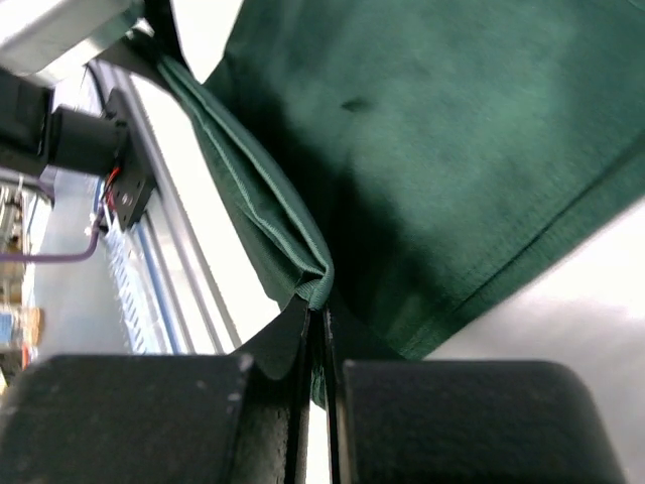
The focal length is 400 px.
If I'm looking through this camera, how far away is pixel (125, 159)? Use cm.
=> Measured from the camera, pixel (125, 159) is 39.7 cm away.
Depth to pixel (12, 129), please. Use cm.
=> The camera sees pixel (12, 129) at a depth of 32.6 cm.
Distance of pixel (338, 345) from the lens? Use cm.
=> In camera coordinates, pixel (338, 345) has a depth of 8.6 cm.
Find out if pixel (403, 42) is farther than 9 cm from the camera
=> yes
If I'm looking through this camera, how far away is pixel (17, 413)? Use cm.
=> Pixel (17, 413) appears at a camera distance of 3.1 cm.
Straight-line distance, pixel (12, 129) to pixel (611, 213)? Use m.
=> The direct distance between pixel (12, 129) and pixel (611, 213) works out to 0.412 m.
